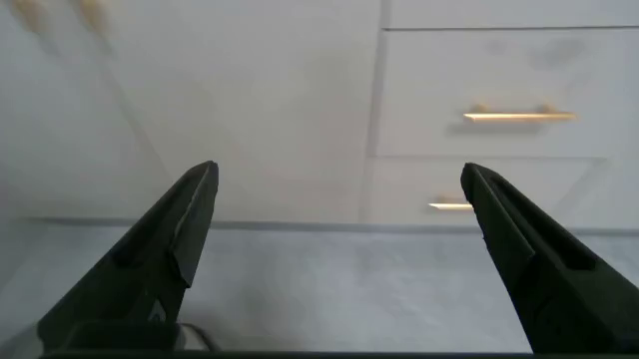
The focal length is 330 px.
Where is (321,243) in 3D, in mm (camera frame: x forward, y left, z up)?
(747, -7, -147)

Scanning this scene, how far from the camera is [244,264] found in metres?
0.73

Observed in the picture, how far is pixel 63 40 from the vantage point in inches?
17.20

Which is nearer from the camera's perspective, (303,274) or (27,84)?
(27,84)

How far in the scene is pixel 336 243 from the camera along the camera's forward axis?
0.74 metres

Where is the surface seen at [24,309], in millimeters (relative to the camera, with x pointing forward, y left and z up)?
(698, 632, -280)

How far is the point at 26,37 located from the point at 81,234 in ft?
1.70

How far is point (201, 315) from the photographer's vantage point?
2.199 feet

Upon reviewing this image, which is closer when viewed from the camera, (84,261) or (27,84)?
(27,84)

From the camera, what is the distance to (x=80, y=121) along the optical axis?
551 millimetres

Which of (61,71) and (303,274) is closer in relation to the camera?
(61,71)

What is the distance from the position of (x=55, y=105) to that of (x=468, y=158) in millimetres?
723

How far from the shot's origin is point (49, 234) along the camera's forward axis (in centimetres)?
79.1

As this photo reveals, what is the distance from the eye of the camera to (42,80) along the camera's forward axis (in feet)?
1.59

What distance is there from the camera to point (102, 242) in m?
0.78

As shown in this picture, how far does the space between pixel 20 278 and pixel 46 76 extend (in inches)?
20.91

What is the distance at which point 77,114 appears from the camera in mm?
537

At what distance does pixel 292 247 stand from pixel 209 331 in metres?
0.24

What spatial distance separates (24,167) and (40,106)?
0.674 feet

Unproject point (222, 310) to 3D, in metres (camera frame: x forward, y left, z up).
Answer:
(0.673, 0.200, -0.272)

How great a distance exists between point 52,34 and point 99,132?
0.18 m
